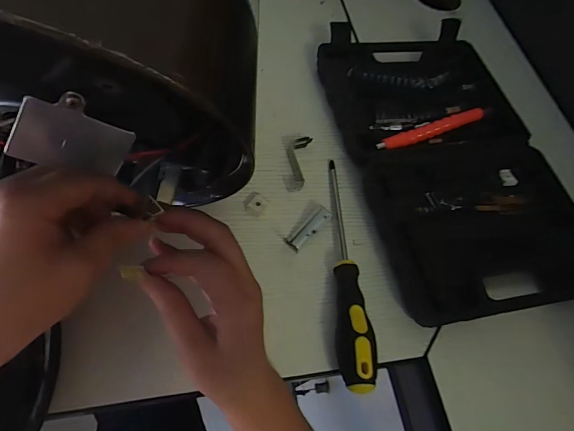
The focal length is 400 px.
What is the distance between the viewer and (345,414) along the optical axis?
1.979 feet

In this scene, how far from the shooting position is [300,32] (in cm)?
49.8

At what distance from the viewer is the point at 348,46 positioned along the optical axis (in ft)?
1.626

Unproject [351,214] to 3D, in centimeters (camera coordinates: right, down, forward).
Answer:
(6.3, -0.1, 39.8)

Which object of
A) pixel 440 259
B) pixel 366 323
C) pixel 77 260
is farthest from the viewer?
pixel 440 259

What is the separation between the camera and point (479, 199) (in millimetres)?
428

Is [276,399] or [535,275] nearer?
[276,399]

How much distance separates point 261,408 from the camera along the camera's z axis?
248 mm

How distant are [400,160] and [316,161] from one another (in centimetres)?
8.7

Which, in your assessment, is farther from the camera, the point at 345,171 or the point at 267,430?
the point at 345,171

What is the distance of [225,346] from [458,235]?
0.247m

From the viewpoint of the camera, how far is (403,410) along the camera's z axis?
1.486ft

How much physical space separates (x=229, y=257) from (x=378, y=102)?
0.965 ft

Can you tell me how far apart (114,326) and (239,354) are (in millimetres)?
109

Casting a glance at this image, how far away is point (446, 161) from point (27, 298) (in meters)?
0.403

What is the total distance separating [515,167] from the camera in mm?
454

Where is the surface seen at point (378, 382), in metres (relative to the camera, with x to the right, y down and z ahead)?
(0.114, 0.209, 0.503)

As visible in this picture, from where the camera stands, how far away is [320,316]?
0.344 m

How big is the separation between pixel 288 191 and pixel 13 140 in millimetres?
244

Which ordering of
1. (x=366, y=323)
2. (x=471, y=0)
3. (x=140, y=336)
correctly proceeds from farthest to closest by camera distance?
(x=471, y=0) → (x=366, y=323) → (x=140, y=336)

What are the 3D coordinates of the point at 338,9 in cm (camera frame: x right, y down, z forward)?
(7.1, -28.8, 56.0)

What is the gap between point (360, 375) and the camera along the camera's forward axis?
29.8cm
